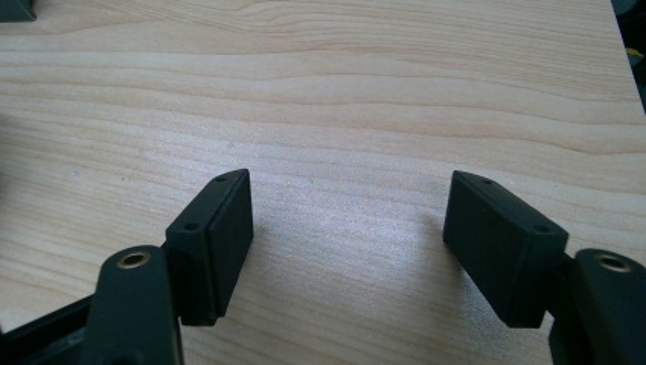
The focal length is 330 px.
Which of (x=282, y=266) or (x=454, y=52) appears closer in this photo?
(x=282, y=266)

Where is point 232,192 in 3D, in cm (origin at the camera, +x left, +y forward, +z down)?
(2.1, 7.9, 0.2)

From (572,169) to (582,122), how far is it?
1.00 inches

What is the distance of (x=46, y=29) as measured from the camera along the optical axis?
15.4 centimetres

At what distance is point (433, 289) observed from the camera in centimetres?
9.8

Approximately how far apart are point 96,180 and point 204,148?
1.51 inches

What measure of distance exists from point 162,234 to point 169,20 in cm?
11.0

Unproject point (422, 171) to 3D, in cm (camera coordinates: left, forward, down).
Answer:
(-3.6, 11.8, -0.4)

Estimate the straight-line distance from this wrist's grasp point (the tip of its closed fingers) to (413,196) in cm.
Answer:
2.2

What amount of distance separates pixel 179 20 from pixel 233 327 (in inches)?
5.61

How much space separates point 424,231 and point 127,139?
0.370 feet

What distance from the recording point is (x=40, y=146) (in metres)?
0.122

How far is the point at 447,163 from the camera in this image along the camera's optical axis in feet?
0.394

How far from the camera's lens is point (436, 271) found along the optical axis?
101 mm

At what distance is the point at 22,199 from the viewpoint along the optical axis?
0.367 ft

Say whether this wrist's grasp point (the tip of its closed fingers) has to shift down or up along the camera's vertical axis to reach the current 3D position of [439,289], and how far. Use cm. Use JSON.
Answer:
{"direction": "down", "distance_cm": 2.6}

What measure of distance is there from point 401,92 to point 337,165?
45mm

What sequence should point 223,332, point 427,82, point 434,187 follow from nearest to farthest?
1. point 223,332
2. point 434,187
3. point 427,82

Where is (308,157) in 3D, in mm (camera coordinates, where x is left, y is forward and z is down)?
(5, 121, -9)

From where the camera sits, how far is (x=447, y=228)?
10.3cm

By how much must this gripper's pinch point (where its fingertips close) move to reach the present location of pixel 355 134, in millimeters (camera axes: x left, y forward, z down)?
(-4, 14, -25)

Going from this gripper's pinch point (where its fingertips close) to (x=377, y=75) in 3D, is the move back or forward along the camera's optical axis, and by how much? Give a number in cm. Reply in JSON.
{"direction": "forward", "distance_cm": 2.9}

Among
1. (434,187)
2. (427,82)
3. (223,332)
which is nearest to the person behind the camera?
(223,332)

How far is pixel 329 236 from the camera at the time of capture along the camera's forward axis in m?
0.106

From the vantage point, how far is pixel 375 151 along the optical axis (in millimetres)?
122

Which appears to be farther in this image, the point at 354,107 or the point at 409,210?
the point at 354,107

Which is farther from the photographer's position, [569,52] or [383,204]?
[569,52]
